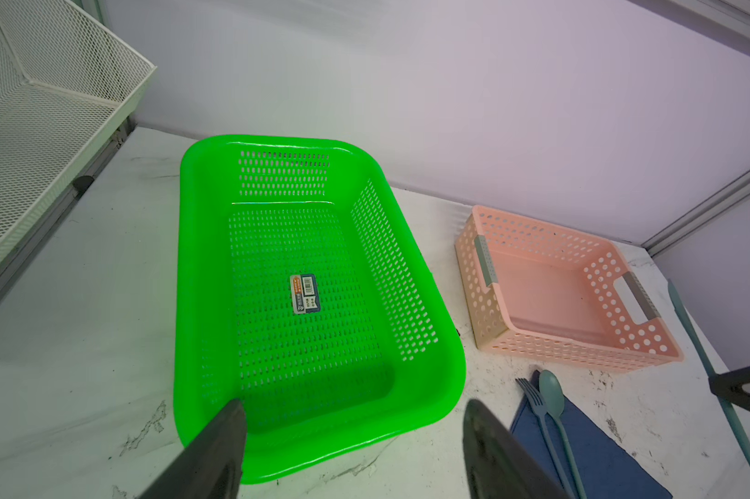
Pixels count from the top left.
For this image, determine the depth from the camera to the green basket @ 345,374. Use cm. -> approximately 36.7 cm
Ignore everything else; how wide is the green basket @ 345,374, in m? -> approximately 0.268 m
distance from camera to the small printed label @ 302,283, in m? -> approximately 0.421 m
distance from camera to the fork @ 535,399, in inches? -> approximately 16.0 in
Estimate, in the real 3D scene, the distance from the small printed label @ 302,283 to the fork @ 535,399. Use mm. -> approximately 339 mm
